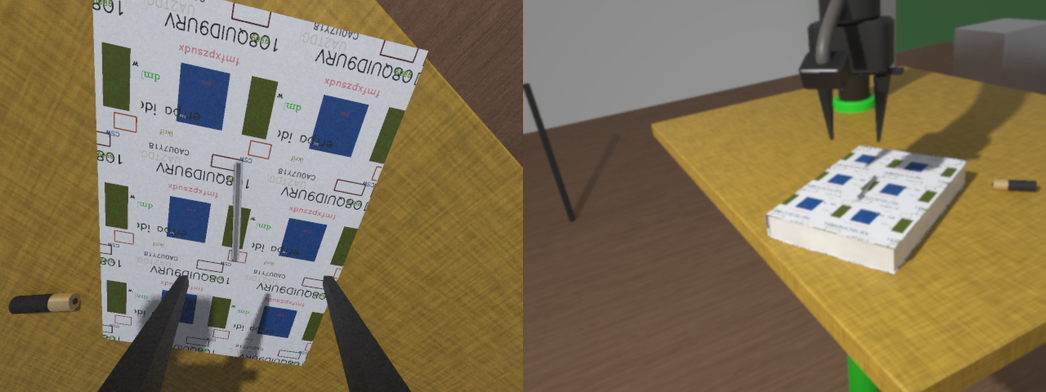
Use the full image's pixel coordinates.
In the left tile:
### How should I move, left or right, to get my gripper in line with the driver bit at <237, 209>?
Left

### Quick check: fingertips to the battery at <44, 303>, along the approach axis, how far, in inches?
3.2in

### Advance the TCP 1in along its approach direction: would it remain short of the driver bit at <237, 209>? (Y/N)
Y

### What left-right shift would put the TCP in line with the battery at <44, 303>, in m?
Left 0.173m

